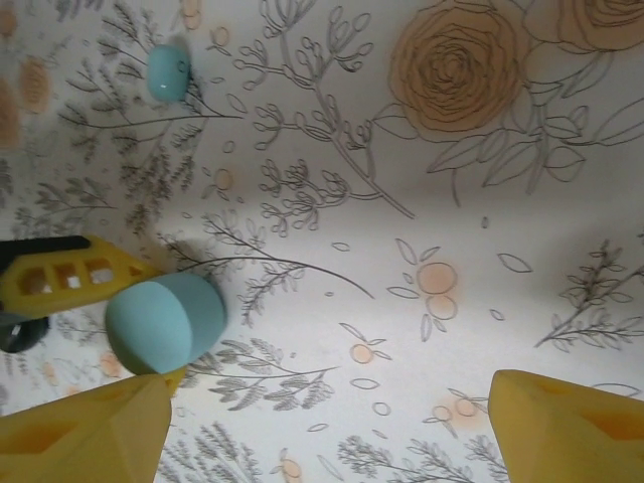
Jaw opening for the tiny turquoise earbud, in inches? Approx. 0.6 in
